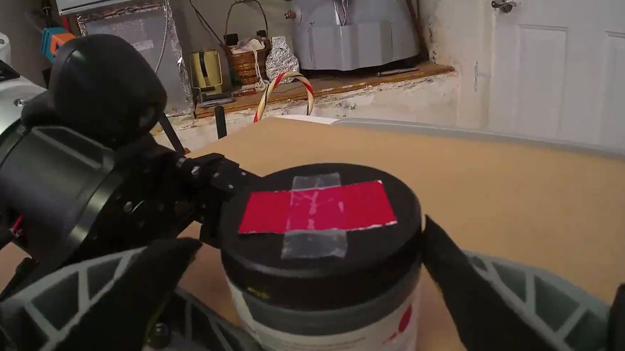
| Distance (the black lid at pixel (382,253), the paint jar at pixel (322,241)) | 0.7 inches |
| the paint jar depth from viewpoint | 4.2 inches |
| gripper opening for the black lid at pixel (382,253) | 2.6 inches |
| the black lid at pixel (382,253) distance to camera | 4.0 inches |
